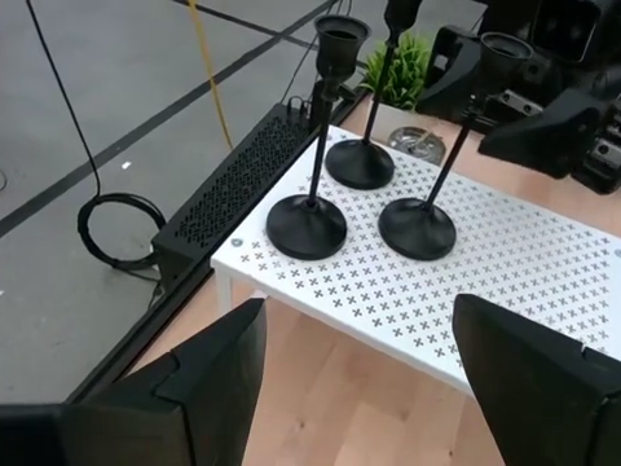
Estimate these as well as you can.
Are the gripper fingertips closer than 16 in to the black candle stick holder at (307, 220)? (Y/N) Y.
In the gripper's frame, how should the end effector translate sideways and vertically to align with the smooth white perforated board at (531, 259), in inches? 6.9 in to the right and 3.4 in down.
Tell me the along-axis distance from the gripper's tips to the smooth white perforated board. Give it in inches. About 9.5 in.
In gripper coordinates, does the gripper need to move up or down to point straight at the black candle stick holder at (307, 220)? Down.
